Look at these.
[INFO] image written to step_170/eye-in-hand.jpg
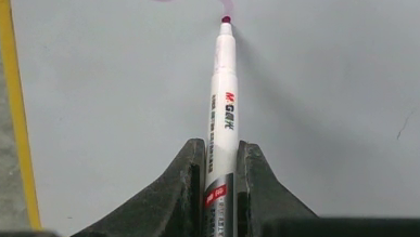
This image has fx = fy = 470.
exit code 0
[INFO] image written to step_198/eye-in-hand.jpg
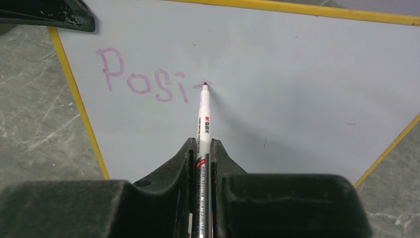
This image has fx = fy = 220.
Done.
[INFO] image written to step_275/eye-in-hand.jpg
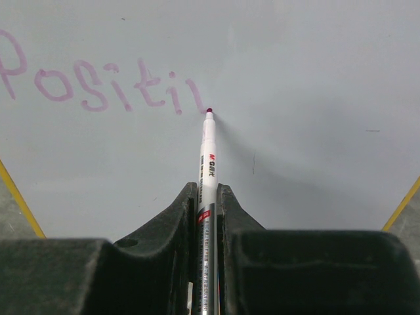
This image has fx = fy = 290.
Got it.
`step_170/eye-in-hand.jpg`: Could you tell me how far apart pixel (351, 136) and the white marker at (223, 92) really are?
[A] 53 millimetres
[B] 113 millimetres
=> [B] 113 millimetres
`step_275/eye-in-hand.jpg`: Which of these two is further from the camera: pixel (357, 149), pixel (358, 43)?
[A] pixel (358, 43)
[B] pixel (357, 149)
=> [B] pixel (357, 149)
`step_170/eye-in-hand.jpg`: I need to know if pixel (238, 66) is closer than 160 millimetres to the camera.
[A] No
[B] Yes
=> [A] No
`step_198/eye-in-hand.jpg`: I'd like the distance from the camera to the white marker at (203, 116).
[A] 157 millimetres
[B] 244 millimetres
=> [A] 157 millimetres
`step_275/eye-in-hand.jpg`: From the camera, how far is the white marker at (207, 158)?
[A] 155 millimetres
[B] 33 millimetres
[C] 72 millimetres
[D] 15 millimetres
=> [A] 155 millimetres
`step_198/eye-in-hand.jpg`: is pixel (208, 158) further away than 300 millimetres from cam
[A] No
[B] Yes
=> [A] No
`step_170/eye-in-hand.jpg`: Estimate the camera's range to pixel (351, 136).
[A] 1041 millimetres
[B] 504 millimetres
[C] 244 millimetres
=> [C] 244 millimetres
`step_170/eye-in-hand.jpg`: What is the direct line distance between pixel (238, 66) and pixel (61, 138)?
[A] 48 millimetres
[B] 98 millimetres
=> [B] 98 millimetres
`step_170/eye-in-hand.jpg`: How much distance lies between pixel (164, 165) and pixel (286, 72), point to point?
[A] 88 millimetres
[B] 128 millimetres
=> [A] 88 millimetres
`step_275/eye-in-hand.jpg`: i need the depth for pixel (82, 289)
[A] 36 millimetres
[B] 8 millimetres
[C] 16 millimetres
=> [A] 36 millimetres
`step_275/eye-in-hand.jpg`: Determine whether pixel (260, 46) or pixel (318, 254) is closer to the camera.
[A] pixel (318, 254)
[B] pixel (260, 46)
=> [A] pixel (318, 254)
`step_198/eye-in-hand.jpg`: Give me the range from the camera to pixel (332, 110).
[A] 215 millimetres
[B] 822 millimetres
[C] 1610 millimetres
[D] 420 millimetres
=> [A] 215 millimetres
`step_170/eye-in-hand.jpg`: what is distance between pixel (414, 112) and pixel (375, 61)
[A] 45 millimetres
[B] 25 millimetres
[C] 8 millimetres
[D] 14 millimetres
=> [A] 45 millimetres
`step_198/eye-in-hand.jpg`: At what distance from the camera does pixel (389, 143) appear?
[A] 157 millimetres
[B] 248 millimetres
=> [B] 248 millimetres
